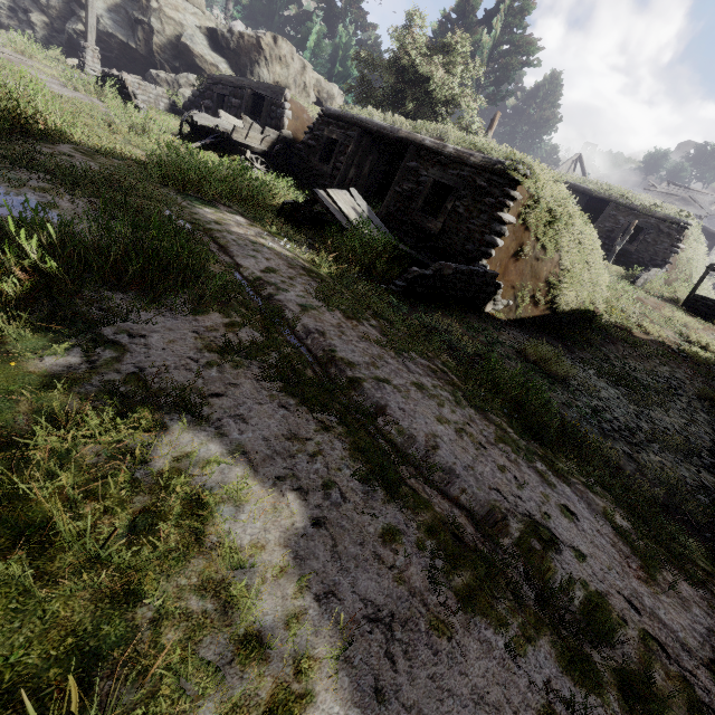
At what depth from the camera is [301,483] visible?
2148 mm

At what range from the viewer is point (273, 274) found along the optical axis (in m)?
4.81

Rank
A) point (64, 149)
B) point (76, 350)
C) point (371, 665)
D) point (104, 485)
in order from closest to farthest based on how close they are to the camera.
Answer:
point (371, 665)
point (104, 485)
point (76, 350)
point (64, 149)

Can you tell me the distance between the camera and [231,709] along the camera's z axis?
1.27 m

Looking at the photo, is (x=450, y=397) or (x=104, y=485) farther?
(x=450, y=397)

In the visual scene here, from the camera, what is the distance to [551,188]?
873 cm

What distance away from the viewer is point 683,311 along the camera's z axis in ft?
47.3

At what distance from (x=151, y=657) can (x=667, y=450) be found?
6951 millimetres

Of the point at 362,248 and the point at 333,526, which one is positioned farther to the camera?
the point at 362,248

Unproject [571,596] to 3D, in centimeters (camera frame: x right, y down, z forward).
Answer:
(137, 152, 228)

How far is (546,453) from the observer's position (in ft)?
12.0

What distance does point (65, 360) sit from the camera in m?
2.28

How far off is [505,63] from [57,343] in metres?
41.1

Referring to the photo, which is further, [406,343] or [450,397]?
[406,343]

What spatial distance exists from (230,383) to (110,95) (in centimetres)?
1337

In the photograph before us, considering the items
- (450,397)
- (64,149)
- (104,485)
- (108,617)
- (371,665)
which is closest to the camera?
(108,617)

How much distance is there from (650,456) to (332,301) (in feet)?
16.5

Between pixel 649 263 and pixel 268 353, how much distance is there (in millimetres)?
21116

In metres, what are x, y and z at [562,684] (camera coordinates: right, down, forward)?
(1.03, 1.64, 1.79)

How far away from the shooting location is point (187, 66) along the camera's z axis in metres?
19.3

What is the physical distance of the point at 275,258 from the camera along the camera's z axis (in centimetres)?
533

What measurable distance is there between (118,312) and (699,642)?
180 inches

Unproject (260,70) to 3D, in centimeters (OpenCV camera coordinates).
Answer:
(-541, -1603, 2000)
